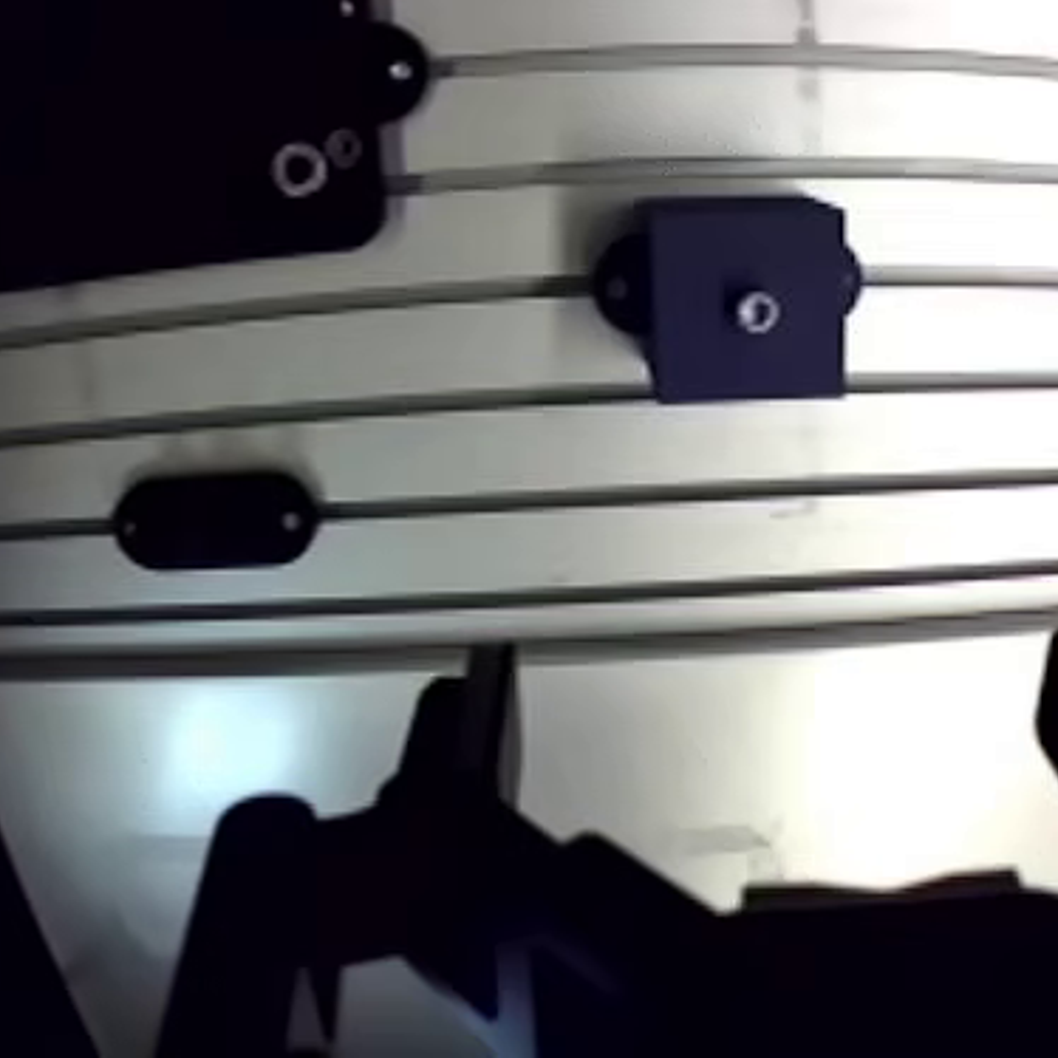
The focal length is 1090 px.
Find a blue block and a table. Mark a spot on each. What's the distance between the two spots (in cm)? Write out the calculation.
Blue block: pixel (702, 349), depth ≈ 41.0 cm
Table: pixel (1045, 420), depth ≈ 49.7 cm
Difference across the image ≈ 18.0 cm
Depth difference = 49.7 − 41.0 = 8.7 cm
Straight-line distance = √(difference across the image² + depth difference²) = √(18.0² + 8.7²) = 20.0 cm
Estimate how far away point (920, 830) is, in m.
0.58
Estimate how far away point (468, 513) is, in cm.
51.1
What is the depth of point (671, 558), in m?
0.52
